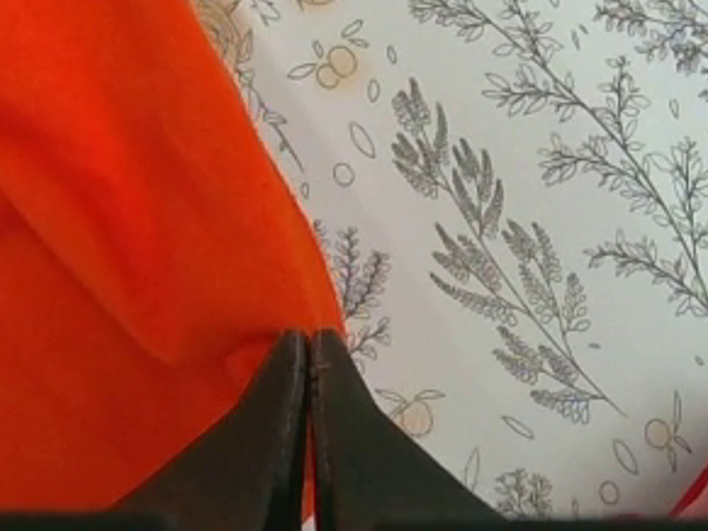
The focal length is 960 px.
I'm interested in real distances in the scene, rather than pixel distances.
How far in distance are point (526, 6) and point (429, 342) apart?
104 mm

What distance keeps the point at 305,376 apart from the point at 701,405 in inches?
7.65

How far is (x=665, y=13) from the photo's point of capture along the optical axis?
29.6 centimetres

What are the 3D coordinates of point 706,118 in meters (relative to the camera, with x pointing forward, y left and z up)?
(0.295, -0.108, 0.045)

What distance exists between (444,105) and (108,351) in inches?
4.56

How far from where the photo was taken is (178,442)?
234mm

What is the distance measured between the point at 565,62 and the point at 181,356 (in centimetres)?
14.6

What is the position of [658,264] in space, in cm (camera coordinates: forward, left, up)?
(28.5, -8.9, 0.1)

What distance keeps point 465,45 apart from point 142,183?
0.109 metres

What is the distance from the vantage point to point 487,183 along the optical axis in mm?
274

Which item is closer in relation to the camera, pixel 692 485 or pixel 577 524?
pixel 577 524

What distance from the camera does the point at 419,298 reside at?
26.5 centimetres

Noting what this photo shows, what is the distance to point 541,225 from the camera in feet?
0.908

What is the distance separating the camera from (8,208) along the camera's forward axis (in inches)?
8.93

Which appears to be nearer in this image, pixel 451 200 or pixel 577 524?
pixel 577 524

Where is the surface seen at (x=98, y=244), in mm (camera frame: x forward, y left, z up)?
(221, 60, 5)

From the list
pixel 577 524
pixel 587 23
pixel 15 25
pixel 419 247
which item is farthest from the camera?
pixel 587 23

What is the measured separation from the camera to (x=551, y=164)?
28.0 centimetres

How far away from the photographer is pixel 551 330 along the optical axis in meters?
0.274

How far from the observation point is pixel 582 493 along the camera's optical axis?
0.271 meters

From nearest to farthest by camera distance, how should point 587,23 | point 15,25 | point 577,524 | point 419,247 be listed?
point 577,524
point 15,25
point 419,247
point 587,23

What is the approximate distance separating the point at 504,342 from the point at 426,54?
84 millimetres

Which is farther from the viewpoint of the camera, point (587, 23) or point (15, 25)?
point (587, 23)
